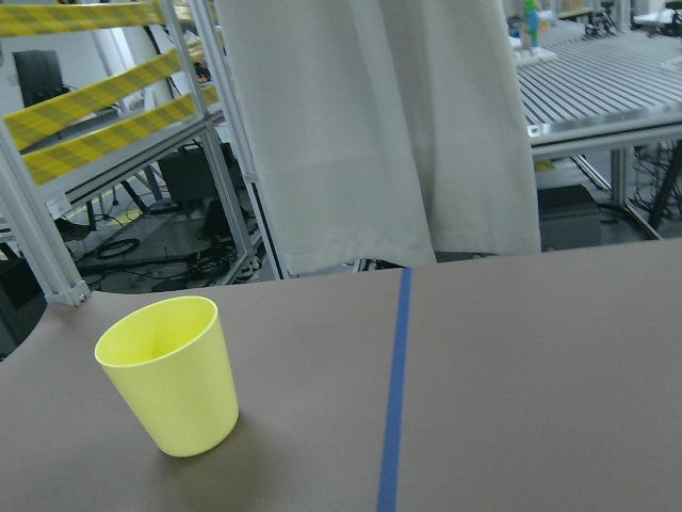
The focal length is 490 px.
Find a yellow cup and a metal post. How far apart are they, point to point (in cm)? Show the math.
Yellow cup: at (160, 365), depth ≈ 30.4 cm
Metal post: at (36, 234), depth ≈ 57.8 cm
Offset across the image ≈ 26.3 cm
Depth offset = 57.8 - 30.4 = 27.4 cm
Straight-line distance = √(offset across the image² + depth offset²) = √(26.3² + 27.4²) = 38.0 cm
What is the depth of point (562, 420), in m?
0.309
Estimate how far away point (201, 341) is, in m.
0.318
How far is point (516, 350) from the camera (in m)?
0.388
